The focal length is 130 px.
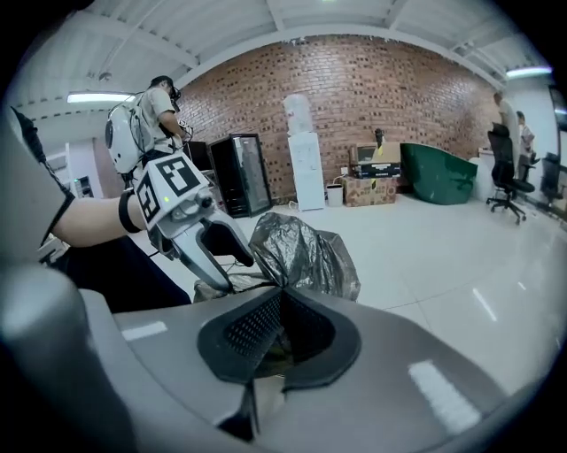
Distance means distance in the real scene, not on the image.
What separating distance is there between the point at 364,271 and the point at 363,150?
1273mm

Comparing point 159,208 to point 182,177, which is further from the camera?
point 182,177

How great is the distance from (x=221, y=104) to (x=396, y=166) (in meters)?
2.517

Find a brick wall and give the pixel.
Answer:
[373, 96]

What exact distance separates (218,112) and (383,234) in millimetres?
2592

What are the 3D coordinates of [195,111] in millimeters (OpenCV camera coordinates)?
(-1471, -1877, 1594)

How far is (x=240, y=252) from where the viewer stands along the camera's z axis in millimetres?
218

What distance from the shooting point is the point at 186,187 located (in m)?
0.154

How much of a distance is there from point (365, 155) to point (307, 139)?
65.0cm

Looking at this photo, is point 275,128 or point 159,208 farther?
point 275,128

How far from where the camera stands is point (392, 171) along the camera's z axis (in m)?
1.183

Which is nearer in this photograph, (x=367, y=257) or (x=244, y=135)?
(x=367, y=257)

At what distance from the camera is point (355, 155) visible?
51.34 inches

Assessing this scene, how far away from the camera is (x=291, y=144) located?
1.284 m

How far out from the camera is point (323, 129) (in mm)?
1484

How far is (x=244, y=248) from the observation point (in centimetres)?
21.5

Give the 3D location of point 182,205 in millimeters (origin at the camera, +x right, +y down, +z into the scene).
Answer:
(-137, -23, 155)

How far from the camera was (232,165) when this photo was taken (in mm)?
1541
